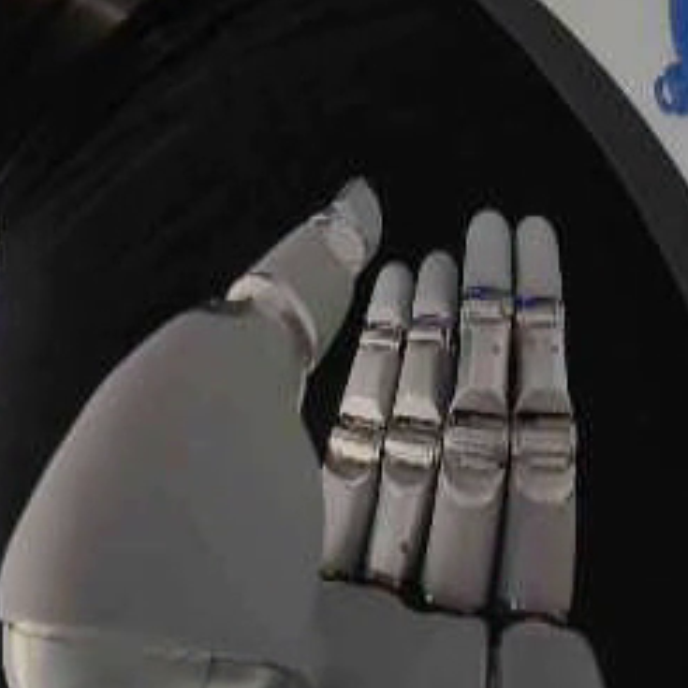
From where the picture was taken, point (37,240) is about 115 centimeters away.
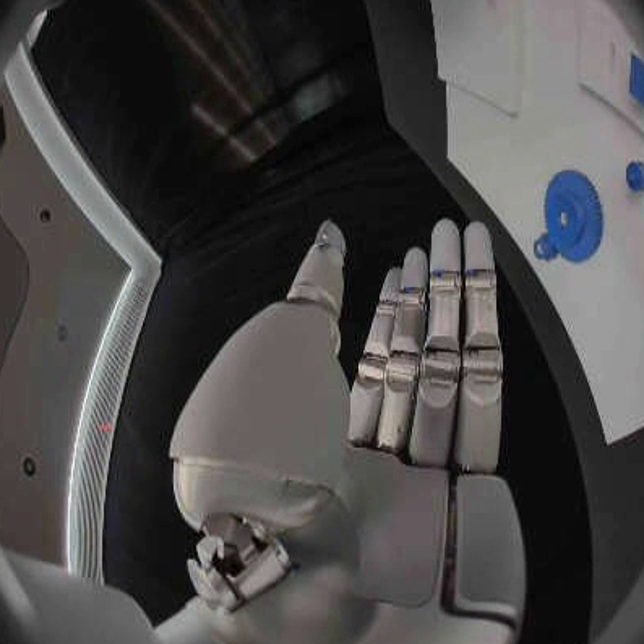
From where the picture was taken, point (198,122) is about 96 centimeters away.
